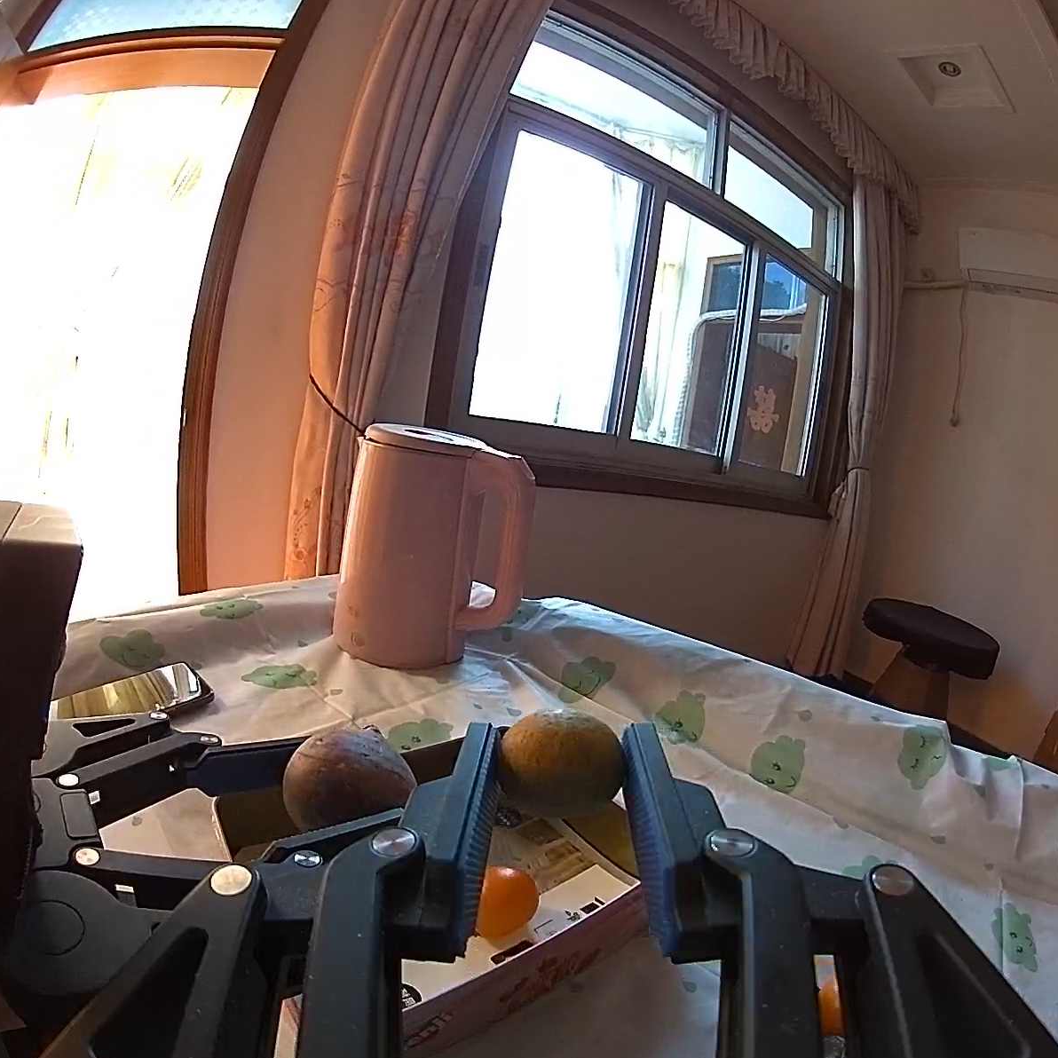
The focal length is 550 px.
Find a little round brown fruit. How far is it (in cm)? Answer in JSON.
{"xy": [561, 763], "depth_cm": 10.5}
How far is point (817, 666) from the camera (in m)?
2.22
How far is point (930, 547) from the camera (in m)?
2.03
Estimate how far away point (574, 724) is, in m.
0.11
